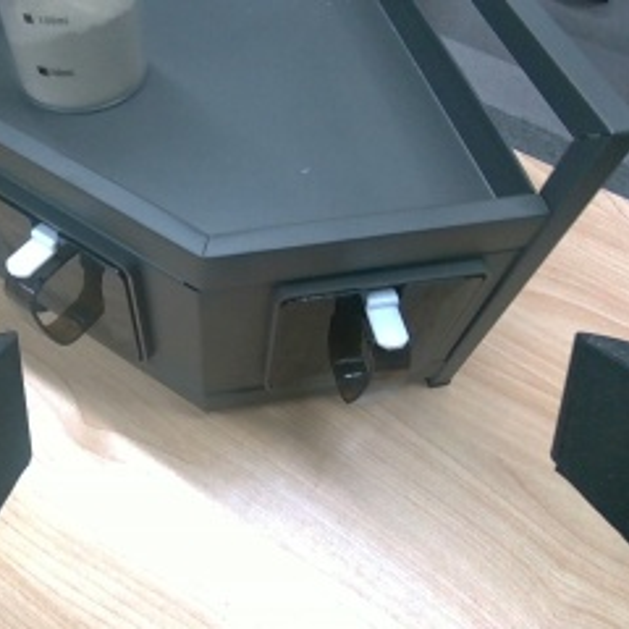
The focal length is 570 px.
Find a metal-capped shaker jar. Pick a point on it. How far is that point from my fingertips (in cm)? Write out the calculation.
Where the fingertips would meet: pixel (284, 347), depth: about 11.2 cm
Metal-capped shaker jar: pixel (72, 38), depth: about 20.8 cm
Ahead = object depth - fingertip depth = 20.8 - 11.2 = 9.6 cm
Right of the fingertips: about -7.0 cm
Down from the fingertips: about -10.8 cm
Distance = sqrt(ahead^2 + right^2 + down^2) = sqrt(9.6^2 + (-7.0)^2 + (-10.8)^2) = 16.1 cm
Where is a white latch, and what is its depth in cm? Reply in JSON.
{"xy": [381, 300], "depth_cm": 20.3}
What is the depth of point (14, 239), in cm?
25.0
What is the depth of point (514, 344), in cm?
31.5
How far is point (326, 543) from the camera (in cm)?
25.3
